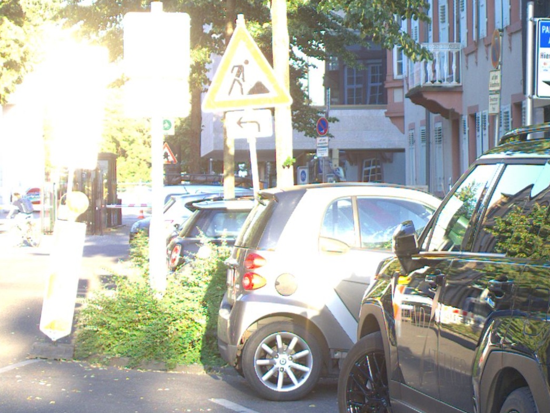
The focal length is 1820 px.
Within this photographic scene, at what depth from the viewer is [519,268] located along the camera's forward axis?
752 cm

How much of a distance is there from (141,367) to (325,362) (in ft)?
10.9

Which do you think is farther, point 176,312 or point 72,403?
point 176,312

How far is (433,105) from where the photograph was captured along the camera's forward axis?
47.1 metres

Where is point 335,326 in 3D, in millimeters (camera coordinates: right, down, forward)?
(430, 842, 12880)

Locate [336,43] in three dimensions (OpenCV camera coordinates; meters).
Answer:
(1.48, -3.86, 43.55)

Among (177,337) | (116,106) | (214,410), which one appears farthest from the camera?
(116,106)

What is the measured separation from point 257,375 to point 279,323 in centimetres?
121

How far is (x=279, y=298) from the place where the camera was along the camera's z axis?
12.9m

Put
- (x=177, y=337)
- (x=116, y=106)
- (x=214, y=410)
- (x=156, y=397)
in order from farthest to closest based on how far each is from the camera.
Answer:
(x=116, y=106) → (x=177, y=337) → (x=156, y=397) → (x=214, y=410)

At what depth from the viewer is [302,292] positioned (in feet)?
42.4

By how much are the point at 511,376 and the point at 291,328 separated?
5958 millimetres

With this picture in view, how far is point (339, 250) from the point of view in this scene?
12986 mm

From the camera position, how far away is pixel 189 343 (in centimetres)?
1579

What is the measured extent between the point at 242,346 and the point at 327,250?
93 centimetres

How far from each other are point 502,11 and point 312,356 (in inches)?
956

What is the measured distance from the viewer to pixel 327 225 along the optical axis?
1306cm

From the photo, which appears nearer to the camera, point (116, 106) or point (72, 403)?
point (72, 403)

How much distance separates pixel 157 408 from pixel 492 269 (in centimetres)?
541

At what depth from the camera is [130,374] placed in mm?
15335

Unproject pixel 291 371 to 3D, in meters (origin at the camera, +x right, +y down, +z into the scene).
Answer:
(0.12, 1.15, 12.85)

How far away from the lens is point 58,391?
13.7 m
